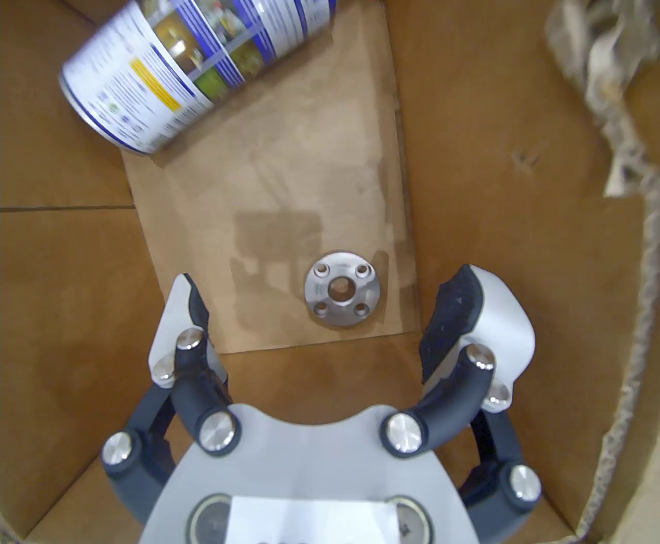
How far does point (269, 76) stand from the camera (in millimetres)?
171

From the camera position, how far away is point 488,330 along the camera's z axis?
0.07 m

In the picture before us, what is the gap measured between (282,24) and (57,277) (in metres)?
0.20

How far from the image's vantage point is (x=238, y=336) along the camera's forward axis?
0.22 metres

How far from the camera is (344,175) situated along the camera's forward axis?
184mm

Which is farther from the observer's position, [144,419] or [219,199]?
[219,199]

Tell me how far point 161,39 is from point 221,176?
3.48 inches

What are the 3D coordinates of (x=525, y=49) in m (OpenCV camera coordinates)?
(0.057, -0.060, 0.058)

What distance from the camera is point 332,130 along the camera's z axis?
0.581 ft

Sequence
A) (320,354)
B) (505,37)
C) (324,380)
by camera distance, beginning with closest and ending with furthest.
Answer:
1. (505,37)
2. (324,380)
3. (320,354)

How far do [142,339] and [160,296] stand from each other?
0.04 metres

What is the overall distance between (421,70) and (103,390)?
27.2cm

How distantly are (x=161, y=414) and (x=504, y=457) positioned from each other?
0.10 metres

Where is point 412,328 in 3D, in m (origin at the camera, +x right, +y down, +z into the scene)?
(0.082, 0.053, 0.208)

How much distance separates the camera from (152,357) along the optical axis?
0.08 m

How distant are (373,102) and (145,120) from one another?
149 mm

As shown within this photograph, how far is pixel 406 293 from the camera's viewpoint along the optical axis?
0.20 m

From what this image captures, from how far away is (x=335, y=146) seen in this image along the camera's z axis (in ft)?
0.59

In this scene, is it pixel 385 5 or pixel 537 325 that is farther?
pixel 385 5

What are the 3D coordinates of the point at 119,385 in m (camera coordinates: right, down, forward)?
(-0.139, 0.083, 0.171)

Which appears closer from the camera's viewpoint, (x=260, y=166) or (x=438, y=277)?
(x=438, y=277)

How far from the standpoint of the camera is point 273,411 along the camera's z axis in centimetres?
15.7

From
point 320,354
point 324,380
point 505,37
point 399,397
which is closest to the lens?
point 505,37
